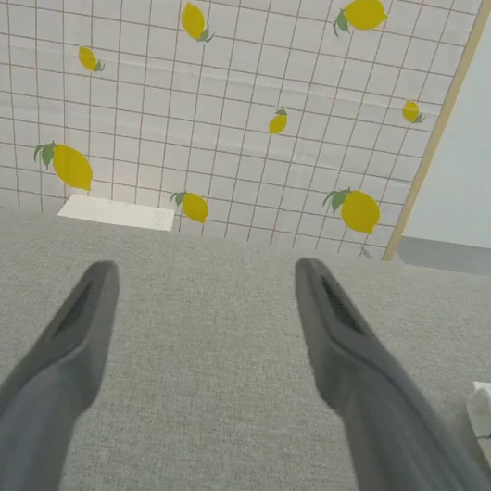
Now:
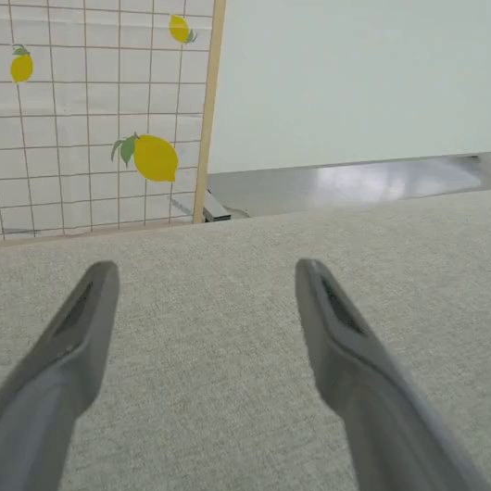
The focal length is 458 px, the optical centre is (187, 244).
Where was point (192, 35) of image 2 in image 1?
[420, 117]
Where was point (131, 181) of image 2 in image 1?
[333, 225]
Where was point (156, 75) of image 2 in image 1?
[380, 145]
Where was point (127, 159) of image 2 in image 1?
[335, 207]
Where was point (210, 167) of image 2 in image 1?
[406, 230]
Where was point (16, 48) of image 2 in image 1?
[278, 109]
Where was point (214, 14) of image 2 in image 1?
[444, 103]
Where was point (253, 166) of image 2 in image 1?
[446, 238]
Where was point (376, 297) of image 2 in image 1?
out of view
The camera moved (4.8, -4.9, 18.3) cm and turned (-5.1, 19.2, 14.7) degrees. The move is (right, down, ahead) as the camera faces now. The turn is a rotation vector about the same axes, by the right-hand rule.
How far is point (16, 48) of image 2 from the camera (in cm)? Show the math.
Match in image 1: (278, 109)
Lens distortion: small
Without the rotation = (278, 109) rotated by (5.1, -19.2, -14.7) degrees = (81, 64)
Shift in x = 81 − 16 = 65 px
Pixels from centre = 81 − 187 = -106 px
Depth = (focal length × move right − pixels from centre × move ahead) / shift = (458 × 4.8 − (-106) × 18.3) / 65 = (2198.4 − (-1939.8)) / 65 = 4138.2 / 65 = 63.7 cm
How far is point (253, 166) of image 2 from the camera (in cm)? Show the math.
Match in image 1: (446, 238)
Lens distortion: small
Without the rotation = (446, 238) rotated by (5.1, -19.2, -14.7) degrees = (260, 160)
Shift in x = 260 − 253 = 7 px, too small to triangulate
Depth by eye ≈ 108.1 cm
